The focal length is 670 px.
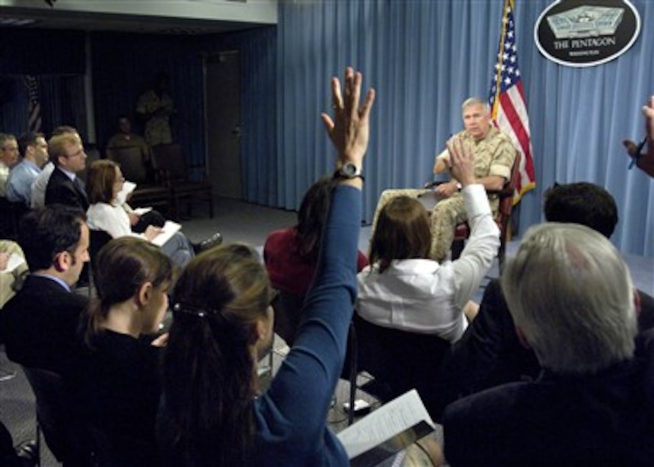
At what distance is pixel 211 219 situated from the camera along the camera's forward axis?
7.52m

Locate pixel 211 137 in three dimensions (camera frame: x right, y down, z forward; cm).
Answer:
(-160, -133, 923)

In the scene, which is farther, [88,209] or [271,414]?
[88,209]

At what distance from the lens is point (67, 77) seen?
367 inches

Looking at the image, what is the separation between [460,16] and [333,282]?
5379 mm

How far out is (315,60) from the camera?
7293mm

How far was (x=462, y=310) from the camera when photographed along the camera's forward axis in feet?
6.88

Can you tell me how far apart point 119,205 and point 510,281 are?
312 cm

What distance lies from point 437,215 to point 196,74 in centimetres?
578

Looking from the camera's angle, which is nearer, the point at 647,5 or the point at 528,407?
the point at 528,407

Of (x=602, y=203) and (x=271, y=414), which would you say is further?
(x=602, y=203)

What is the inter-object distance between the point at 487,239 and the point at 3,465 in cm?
147

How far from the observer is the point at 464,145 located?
1976mm

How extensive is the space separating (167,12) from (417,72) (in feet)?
8.22

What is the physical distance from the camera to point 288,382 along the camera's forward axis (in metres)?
0.95

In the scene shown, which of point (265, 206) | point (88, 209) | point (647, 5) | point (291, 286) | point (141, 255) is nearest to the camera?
point (141, 255)

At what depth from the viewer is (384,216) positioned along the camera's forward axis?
2.12m

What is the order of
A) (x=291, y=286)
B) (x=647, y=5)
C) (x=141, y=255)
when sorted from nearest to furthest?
(x=141, y=255), (x=291, y=286), (x=647, y=5)

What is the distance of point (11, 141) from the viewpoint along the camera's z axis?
16.7 feet

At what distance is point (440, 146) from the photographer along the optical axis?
623cm

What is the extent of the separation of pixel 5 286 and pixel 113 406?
1.84 meters

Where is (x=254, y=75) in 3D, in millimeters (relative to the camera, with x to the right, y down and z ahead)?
(-883, -1930, 8133)

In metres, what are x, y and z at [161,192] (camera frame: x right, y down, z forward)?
(-1.75, -0.43, 7.06)
